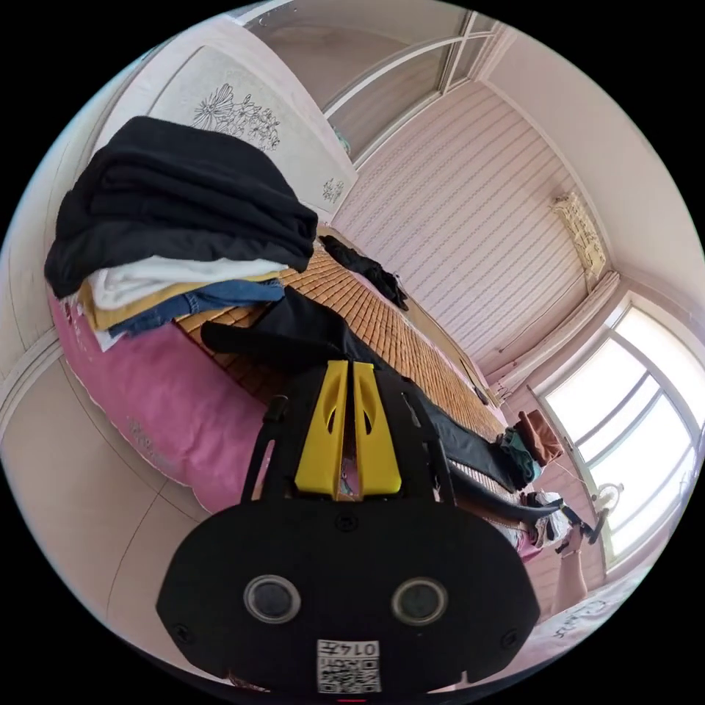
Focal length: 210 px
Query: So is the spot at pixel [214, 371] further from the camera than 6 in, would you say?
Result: yes
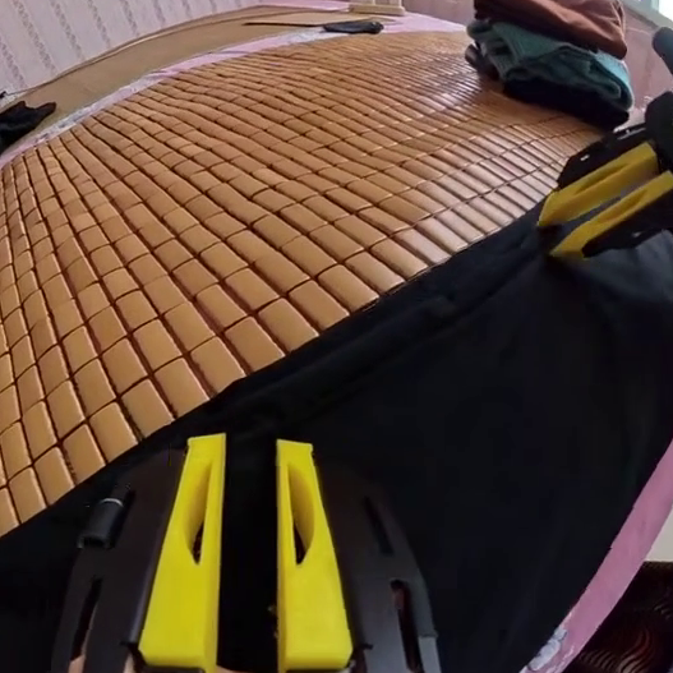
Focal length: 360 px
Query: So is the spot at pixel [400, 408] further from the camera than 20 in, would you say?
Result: no
